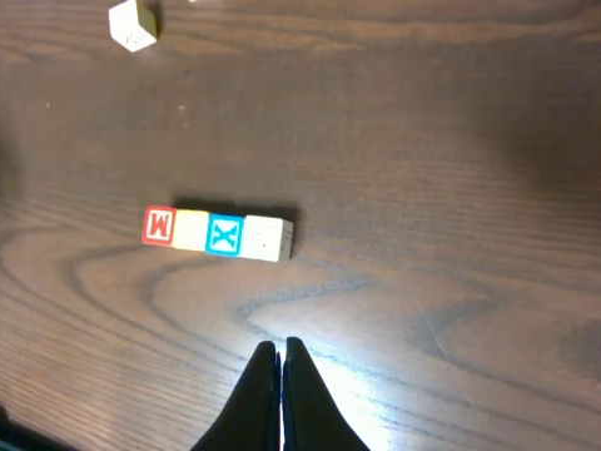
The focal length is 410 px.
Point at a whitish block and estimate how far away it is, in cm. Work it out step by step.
Pixel: (267, 231)
Opposite edges: (264, 260), (269, 218)
Apparent size = sqrt((269 - 264)^2 + (260 - 218)^2) = 42 px
Real size: about 3.1 cm
Distance = focal length * real size / apparent size = 410 * 3.1 / 42 = 30.3 cm
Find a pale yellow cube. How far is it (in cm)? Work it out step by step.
Pixel: (192, 221)
Opposite edges: (188, 250), (193, 211)
Apparent size = sqrt((193 - 188)^2 + (250 - 211)^2) = 39 px
Real size: about 3.1 cm
Distance = focal length * real size / apparent size = 410 * 3.1 / 39 = 32.6 cm
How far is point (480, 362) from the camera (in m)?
0.269
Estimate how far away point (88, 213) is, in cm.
40.1
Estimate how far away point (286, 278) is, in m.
0.322
